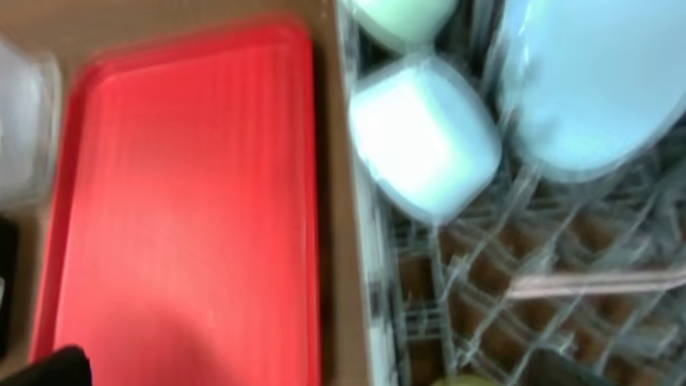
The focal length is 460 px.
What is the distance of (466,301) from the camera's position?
1.237 feet

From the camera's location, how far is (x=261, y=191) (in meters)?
0.443

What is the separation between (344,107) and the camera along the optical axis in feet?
1.484

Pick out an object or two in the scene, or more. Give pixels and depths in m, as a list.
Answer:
- white utensil (622, 284): 0.356 m

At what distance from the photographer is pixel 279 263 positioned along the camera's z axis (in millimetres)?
418

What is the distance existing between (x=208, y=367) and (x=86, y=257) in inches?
7.31

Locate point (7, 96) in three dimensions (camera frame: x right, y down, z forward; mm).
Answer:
(-375, -108, 478)

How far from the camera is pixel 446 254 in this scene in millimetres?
389

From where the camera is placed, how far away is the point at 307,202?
0.426m

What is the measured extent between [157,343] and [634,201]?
0.428 m

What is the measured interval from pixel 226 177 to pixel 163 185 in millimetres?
73

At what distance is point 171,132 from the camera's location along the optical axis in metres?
0.487

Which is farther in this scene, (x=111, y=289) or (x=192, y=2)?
(x=192, y=2)

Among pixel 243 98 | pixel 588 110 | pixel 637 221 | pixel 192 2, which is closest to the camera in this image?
pixel 588 110

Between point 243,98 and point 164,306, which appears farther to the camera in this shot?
point 243,98

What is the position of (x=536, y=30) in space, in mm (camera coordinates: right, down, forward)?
(151, -128, 372)

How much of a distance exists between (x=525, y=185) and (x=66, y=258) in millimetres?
463

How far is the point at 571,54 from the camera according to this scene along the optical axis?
34.4 cm
